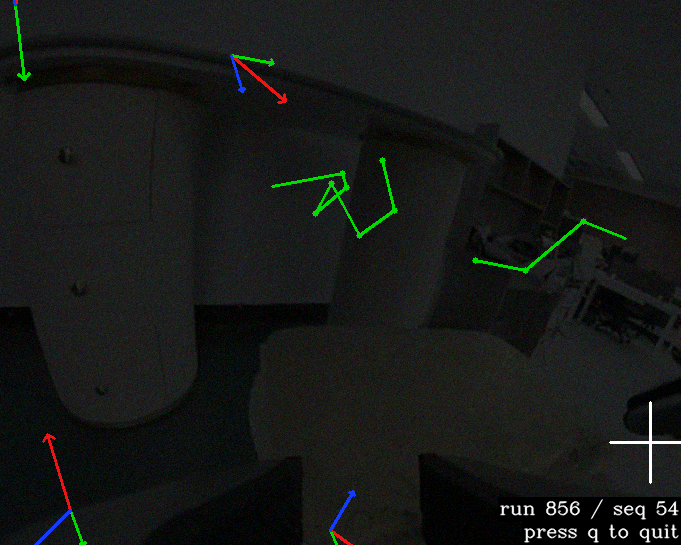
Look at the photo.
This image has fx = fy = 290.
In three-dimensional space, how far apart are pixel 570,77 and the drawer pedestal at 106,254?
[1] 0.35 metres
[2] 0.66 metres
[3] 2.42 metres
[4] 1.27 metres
3
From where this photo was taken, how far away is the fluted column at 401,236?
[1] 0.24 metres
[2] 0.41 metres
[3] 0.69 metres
3
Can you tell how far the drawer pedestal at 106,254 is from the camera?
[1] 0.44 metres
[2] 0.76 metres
1
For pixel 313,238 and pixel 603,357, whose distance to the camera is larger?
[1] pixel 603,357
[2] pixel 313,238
1
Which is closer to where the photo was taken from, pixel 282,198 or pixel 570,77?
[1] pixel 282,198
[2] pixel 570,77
1
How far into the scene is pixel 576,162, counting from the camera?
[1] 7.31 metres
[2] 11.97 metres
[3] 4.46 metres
3
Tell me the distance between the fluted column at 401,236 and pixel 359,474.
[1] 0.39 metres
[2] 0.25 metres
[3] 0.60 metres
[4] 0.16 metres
3
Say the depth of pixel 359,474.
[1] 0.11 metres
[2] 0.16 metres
2
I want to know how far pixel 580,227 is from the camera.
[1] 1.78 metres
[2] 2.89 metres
2
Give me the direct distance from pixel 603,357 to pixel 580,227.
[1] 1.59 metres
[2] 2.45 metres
1
